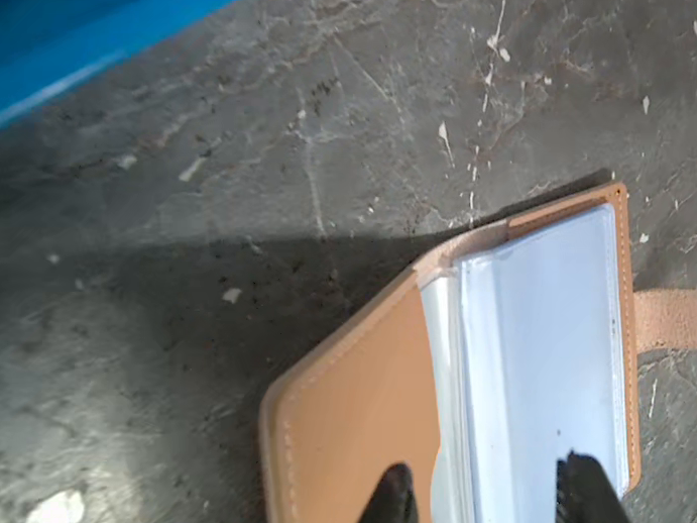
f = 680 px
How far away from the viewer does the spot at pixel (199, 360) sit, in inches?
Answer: 5.9 in
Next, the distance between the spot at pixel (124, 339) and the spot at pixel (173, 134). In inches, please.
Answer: 1.4 in
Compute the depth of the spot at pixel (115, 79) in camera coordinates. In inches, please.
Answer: 5.2 in
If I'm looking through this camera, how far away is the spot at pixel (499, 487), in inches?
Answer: 7.9 in
